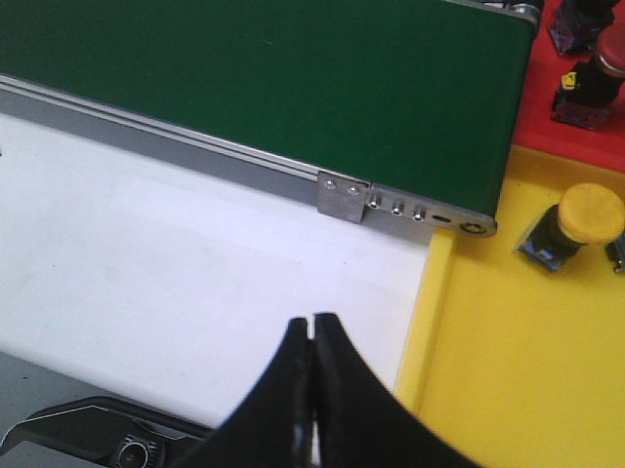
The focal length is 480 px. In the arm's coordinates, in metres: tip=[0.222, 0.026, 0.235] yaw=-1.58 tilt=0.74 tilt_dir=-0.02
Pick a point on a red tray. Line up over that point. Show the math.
Red tray: at (593, 146)
Going straight down, the gripper lands at: (316, 394)
Gap right in the image ≈ 0.220 m
Gap up in the image ≈ 0.181 m
Image right, in the arm's axes = (cos(yaw), sin(yaw)) = (cos(-1.58), sin(-1.58)) = (-0.009, -1.000)
Image up, in the arm's axes = (-sin(yaw), cos(yaw)) = (1.000, -0.009)
Move = gap right × image right + gap up × image up = 0.220 × (-0.009, -1.000) + 0.181 × (1.000, -0.009) = (0.179, -0.222) m
Target = tip + move = (0.222, 0.026) + (0.179, -0.222) = (0.401, -0.196) m
Distance to move = √(0.179² + (-0.222)²) = 0.285 m
Already lined up (within 0.02 m)? 0.285 ≥ 0.02, so no
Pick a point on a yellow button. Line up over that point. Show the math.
Yellow button: at (591, 212)
Going straight down, the gripper lands at: (316, 394)
Gap right in the image ≈ 0.161 m
Gap up in the image ≈ 0.095 m
Image right, in the arm's axes = (cos(yaw), sin(yaw)) = (cos(-1.58), sin(-1.58)) = (-0.009, -1.000)
Image up, in the arm's axes = (-sin(yaw), cos(yaw)) = (1.000, -0.009)
Move = gap right × image right + gap up × image up = 0.161 × (-0.009, -1.000) + 0.095 × (1.000, -0.009) = (0.094, -0.162) m
Target = tip + move = (0.222, 0.026) + (0.094, -0.162) = (0.316, -0.136) m
Distance to move = √(0.094² + (-0.162)²) = 0.187 m
Already lined up (within 0.02 m)? 0.187 ≥ 0.02, so no
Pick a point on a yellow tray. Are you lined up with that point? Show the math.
Yellow tray: at (513, 372)
Going straight down, the gripper lands at: (316, 394)
Gap right in the image ≈ 0.131 m
Gap up in the image ≈ 0.012 m
Image right, in the arm's axes = (cos(yaw), sin(yaw)) = (cos(-1.58), sin(-1.58)) = (-0.009, -1.000)
Image up, in the arm's axes = (-sin(yaw), cos(yaw)) = (1.000, -0.009)
Move = gap right × image right + gap up × image up = 0.131 × (-0.009, -1.000) + 0.012 × (1.000, -0.009) = (0.011, -0.131) m
Target = tip + move = (0.222, 0.026) + (0.011, -0.131) = (0.233, -0.105) m
Distance to move = √(0.011² + (-0.131)²) = 0.131 m
Lined up (within 0.02 m)? 0.131 ≥ 0.02, so no
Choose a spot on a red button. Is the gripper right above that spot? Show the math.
Red button: at (610, 43)
Going straight down, the gripper lands at: (316, 394)
Gap right in the image ≈ 0.198 m
Gap up in the image ≈ 0.214 m
Image right, in the arm's axes = (cos(yaw), sin(yaw)) = (cos(-1.58), sin(-1.58)) = (-0.009, -1.000)
Image up, in the arm's axes = (-sin(yaw), cos(yaw)) = (1.000, -0.009)
Move = gap right × image right + gap up × image up = 0.198 × (-0.009, -1.000) + 0.214 × (1.000, -0.009) = (0.212, -0.200) m
Target = tip + move = (0.222, 0.026) + (0.212, -0.200) = (0.434, -0.174) m
Distance to move = √(0.212² + (-0.200)²) = 0.291 m
Lined up (within 0.02 m)? 0.291 ≥ 0.02, so no
